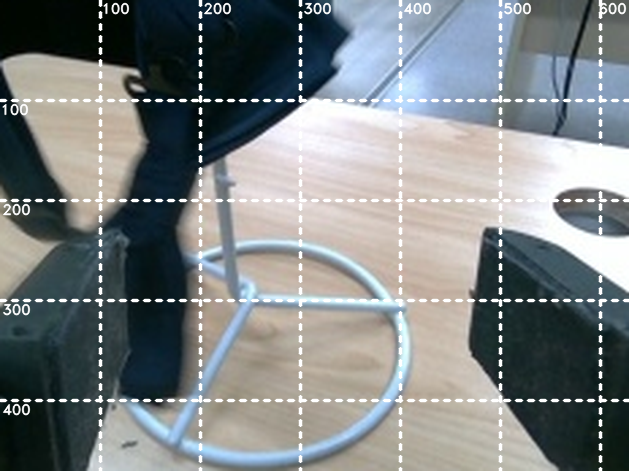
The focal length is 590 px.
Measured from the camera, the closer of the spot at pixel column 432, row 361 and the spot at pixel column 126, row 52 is the spot at pixel column 432, row 361.
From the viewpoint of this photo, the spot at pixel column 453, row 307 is 30 cm away.
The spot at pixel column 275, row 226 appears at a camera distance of 35 cm.
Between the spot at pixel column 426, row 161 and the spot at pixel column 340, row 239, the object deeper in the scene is the spot at pixel column 426, row 161.
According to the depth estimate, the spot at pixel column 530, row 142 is 43 cm from the camera.
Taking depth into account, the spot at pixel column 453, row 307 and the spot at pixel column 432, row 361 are 4 cm apart.
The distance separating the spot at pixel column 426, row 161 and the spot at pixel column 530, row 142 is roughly 8 cm.
